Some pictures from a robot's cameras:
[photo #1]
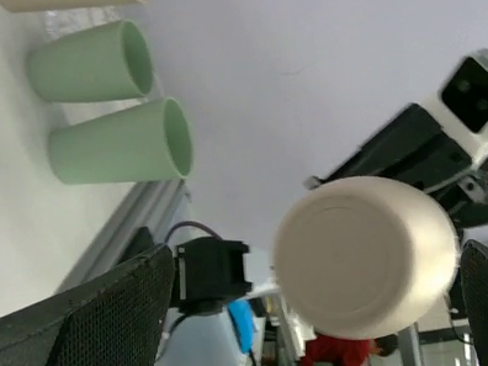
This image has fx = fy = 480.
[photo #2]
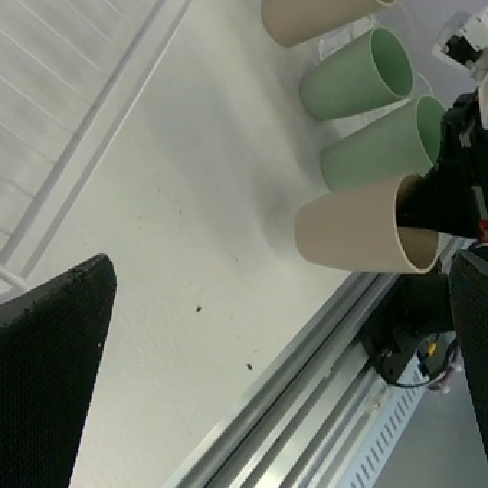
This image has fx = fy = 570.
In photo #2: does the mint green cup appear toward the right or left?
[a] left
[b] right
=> b
